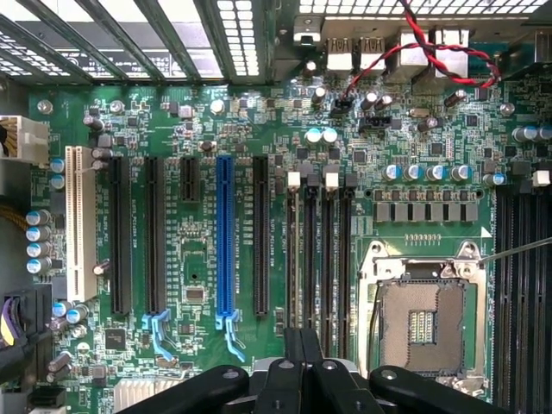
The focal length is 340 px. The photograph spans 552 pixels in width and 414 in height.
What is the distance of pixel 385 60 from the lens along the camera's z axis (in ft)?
0.62

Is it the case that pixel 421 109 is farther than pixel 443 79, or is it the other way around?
pixel 421 109

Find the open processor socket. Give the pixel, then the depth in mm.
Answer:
[428, 323], 202 mm

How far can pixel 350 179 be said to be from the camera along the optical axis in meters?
0.18

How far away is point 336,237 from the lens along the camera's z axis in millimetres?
201

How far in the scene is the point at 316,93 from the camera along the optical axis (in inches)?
7.47

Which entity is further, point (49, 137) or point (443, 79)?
point (49, 137)

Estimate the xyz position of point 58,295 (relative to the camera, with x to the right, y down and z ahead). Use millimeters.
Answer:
(-129, 50, 199)

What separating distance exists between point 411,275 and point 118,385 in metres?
0.18

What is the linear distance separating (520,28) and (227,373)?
0.21 metres

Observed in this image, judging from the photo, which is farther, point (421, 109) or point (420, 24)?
point (421, 109)

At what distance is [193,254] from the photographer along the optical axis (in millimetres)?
201

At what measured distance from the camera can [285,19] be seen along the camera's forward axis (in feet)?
0.53

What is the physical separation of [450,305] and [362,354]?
0.198 feet

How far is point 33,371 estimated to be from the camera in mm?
186

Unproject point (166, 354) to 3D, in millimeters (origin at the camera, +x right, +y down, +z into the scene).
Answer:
(-60, 80, 187)

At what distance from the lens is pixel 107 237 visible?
0.20m

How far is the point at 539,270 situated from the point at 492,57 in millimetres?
130
